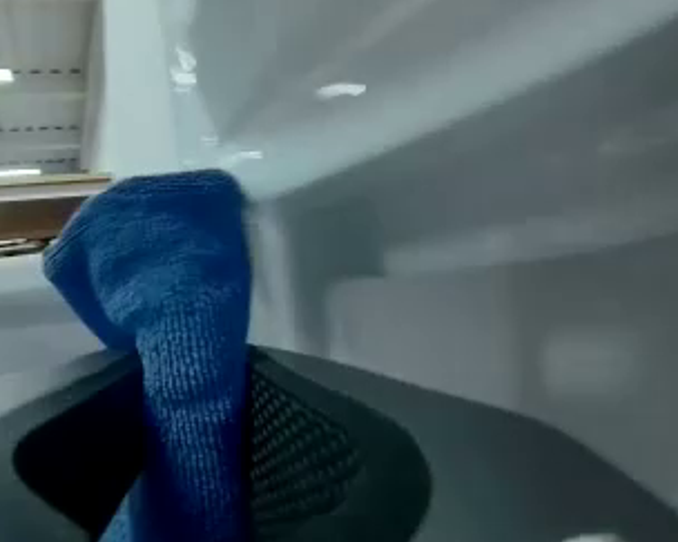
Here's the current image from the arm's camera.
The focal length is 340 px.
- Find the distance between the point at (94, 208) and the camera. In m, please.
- ~0.083 m
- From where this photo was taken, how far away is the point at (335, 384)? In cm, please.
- ~8.7 cm
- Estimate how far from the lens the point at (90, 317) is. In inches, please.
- ~3.5 in
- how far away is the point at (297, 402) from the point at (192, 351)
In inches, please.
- ~1.2 in
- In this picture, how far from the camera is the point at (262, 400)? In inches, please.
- ~3.6 in
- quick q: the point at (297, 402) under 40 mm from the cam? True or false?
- false
